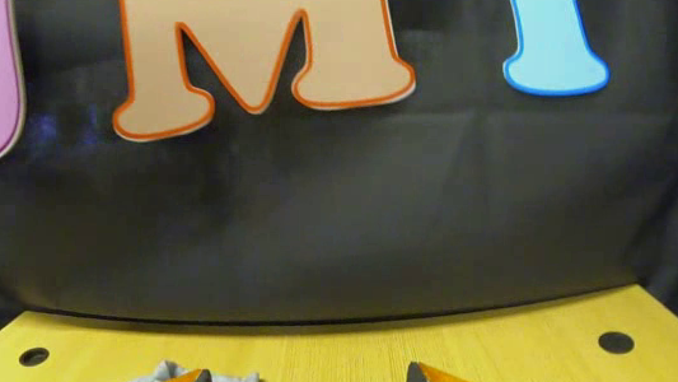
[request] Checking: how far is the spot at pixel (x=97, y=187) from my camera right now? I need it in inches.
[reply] 18.0 inches
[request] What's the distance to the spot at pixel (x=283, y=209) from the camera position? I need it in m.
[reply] 0.488 meters
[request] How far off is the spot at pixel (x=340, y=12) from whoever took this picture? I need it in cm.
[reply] 43.8 centimeters
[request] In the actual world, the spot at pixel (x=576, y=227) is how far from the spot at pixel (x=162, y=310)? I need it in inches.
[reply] 23.7 inches
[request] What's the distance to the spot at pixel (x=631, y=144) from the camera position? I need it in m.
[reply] 0.488 meters
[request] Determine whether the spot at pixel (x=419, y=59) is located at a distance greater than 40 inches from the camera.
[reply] No
